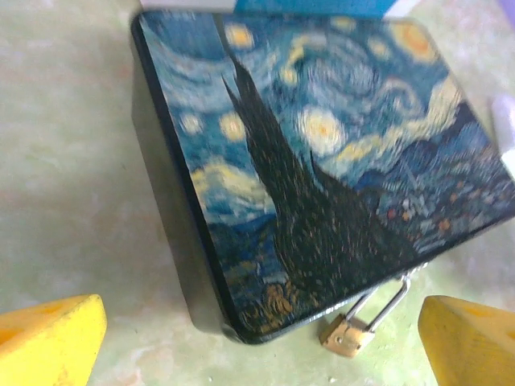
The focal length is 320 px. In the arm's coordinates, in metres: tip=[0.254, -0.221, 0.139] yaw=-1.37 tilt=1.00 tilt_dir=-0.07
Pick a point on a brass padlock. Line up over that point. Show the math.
Brass padlock: pixel (348, 334)
Where the gripper would land: (223, 303)
Gap right in the image ≈ 0.106 m
Gap up in the image ≈ -0.009 m
Image right, in the arm's axes = (cos(yaw), sin(yaw)) = (cos(-1.37), sin(-1.37)) = (0.199, -0.980)
Image up, in the arm's axes = (-sin(yaw), cos(yaw)) = (0.980, 0.199)
Move = gap right × image right + gap up × image up = 0.106 × (0.199, -0.980) + (-0.009) × (0.980, 0.199) = (0.012, -0.106) m
New position = tip + move = (0.254, -0.221) + (0.012, -0.106) = (0.266, -0.327) m
Distance to move = √(0.012² + (-0.106)²) = 0.107 m
Already lined up (within 0.02 m)? 0.107 ≥ 0.02, so no
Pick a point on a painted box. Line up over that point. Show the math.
Painted box: pixel (320, 157)
Where the gripper would land: (223, 303)
Gap right in the image ≈ 0.050 m
Gap up in the image ≈ 0.079 m
Image right, in the arm's axes = (cos(yaw), sin(yaw)) = (cos(-1.37), sin(-1.37)) = (0.199, -0.980)
Image up, in the arm's axes = (-sin(yaw), cos(yaw)) = (0.980, 0.199)
Move = gap right × image right + gap up × image up = 0.050 × (0.199, -0.980) + 0.079 × (0.980, 0.199) = (0.087, -0.033) m
New position = tip + move = (0.254, -0.221) + (0.087, -0.033) = (0.341, -0.254) m
Distance to move = √(0.087² + (-0.033)²) = 0.093 m
Already lined up (within 0.02 m)? 0.093 ≥ 0.02, so no
